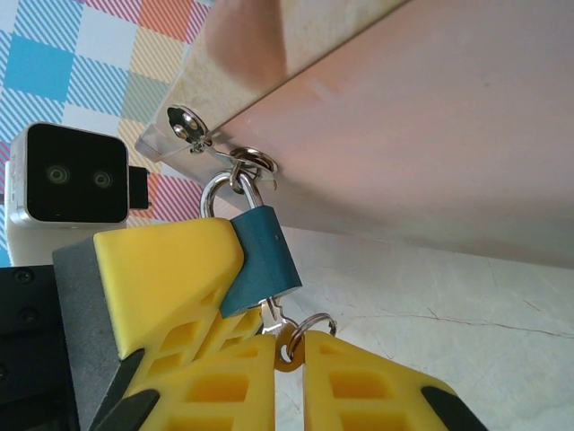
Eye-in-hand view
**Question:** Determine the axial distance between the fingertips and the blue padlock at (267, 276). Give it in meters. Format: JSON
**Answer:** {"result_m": 0.007}

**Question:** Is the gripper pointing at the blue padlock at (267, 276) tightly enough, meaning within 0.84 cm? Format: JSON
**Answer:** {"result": false}

